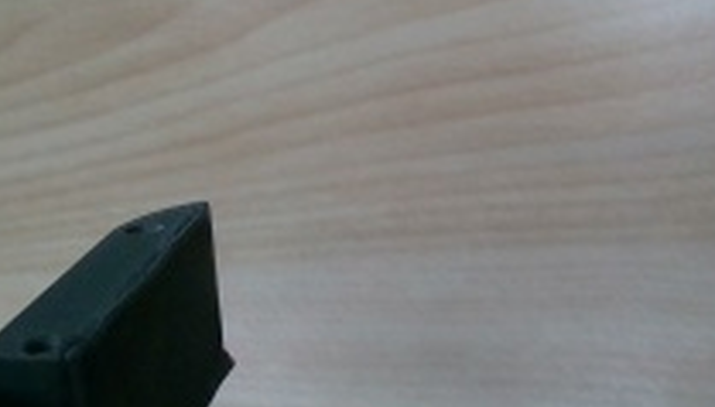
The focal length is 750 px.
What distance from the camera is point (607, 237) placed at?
0.126 metres

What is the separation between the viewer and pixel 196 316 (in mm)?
92

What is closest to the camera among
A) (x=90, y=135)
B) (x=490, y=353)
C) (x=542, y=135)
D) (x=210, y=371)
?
(x=210, y=371)

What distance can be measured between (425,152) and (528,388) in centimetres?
5.4

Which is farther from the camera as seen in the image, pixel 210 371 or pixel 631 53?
pixel 631 53

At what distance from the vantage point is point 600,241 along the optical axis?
0.413ft

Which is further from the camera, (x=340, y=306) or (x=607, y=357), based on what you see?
(x=340, y=306)

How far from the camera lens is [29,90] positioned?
0.691 feet

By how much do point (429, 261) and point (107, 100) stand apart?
0.104 meters

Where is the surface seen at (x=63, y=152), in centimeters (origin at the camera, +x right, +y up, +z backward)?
(-7.1, 1.3, -19.0)

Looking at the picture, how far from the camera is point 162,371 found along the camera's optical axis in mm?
83

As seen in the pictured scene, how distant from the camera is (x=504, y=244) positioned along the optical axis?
0.132 m

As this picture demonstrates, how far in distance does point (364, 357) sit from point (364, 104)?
5.9 cm

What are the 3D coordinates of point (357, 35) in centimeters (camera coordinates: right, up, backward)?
(0.0, 4.0, -17.8)

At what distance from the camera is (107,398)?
72 millimetres

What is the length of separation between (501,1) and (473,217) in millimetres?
58

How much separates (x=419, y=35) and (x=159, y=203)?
0.227ft

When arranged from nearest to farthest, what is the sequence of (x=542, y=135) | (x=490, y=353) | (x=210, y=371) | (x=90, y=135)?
(x=210, y=371)
(x=490, y=353)
(x=542, y=135)
(x=90, y=135)

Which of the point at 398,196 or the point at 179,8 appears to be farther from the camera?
the point at 179,8

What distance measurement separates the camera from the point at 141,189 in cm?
17.4

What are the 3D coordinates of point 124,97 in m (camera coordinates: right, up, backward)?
(-0.058, 0.027, -0.195)

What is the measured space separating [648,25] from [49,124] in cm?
14.8

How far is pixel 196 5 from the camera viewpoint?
20.7 centimetres
